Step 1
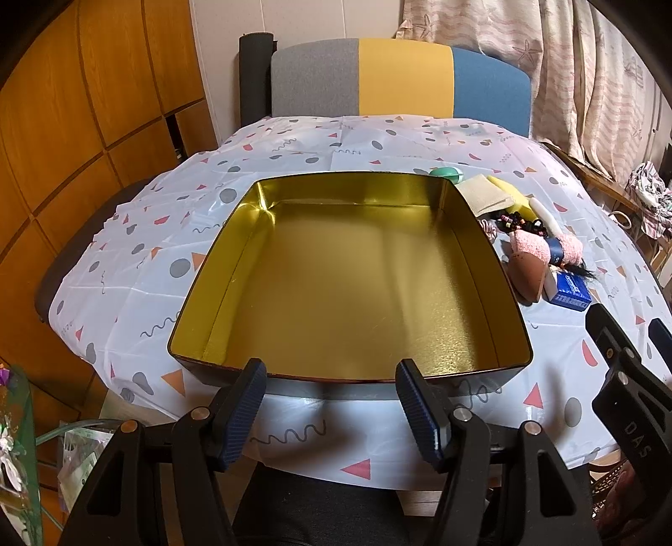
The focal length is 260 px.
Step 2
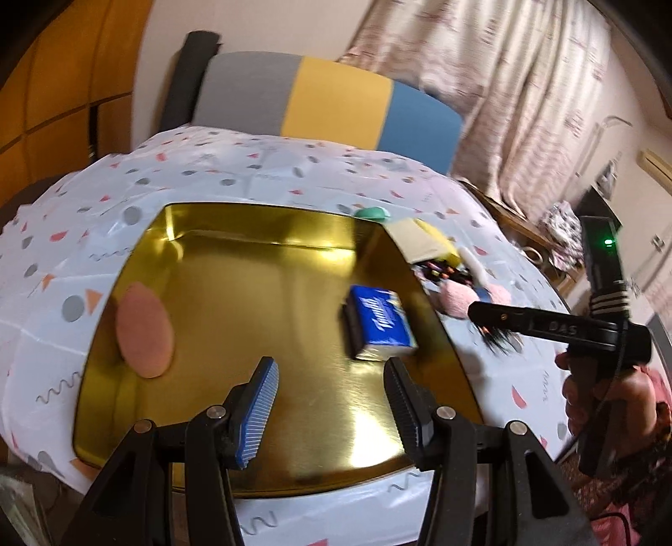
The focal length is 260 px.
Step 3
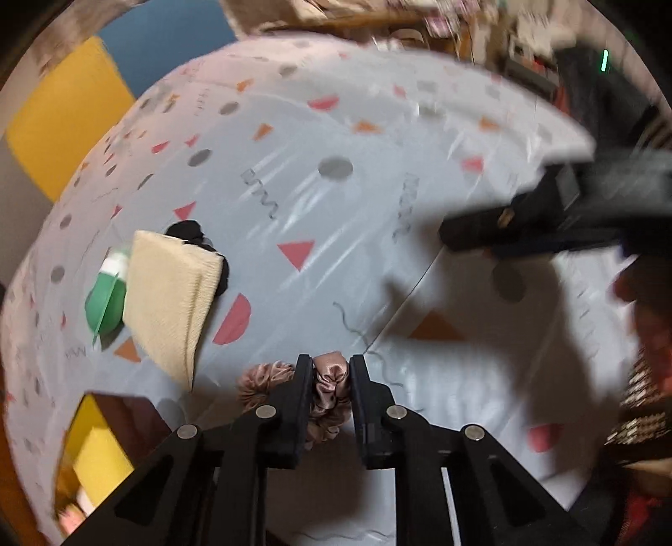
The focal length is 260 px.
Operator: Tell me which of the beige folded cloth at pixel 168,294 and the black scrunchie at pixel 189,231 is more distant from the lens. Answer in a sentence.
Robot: I think the black scrunchie.
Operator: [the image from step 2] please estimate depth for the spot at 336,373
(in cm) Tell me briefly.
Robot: About 21.8cm.
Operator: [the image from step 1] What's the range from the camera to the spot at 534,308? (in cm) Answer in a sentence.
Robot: It's about 23.0cm away.
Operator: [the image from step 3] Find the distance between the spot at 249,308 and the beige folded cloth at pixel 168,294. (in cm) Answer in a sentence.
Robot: That's roughly 5.9cm.
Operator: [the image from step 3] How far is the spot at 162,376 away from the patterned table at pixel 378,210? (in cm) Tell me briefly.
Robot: Around 21.7cm.
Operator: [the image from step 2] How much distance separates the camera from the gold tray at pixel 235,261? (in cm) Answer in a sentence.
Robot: I'd say 28.1cm.
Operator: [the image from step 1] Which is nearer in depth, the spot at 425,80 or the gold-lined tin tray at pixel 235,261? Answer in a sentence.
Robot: It's the gold-lined tin tray at pixel 235,261.
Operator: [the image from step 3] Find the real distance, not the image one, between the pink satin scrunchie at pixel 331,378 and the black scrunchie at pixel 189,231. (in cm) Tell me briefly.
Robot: approx 17.7cm
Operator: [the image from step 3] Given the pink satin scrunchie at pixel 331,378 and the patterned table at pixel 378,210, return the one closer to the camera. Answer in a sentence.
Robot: The pink satin scrunchie is closer to the camera.
